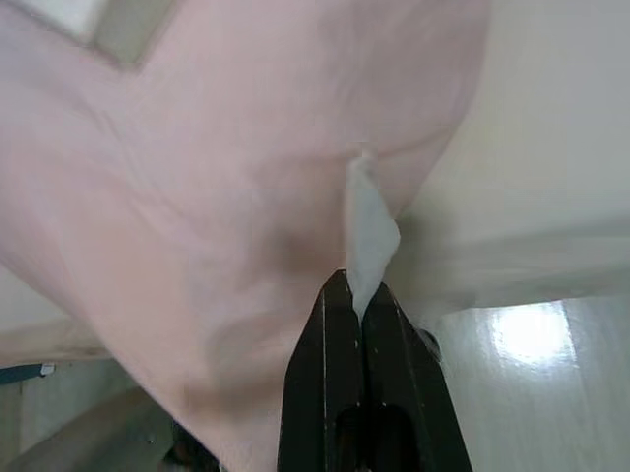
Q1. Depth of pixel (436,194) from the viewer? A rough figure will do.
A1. 188 mm

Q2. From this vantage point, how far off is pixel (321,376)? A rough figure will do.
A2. 70 mm

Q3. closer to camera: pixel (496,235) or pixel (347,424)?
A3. pixel (347,424)

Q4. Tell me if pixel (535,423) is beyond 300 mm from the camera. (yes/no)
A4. yes

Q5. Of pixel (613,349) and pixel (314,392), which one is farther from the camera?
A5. pixel (613,349)

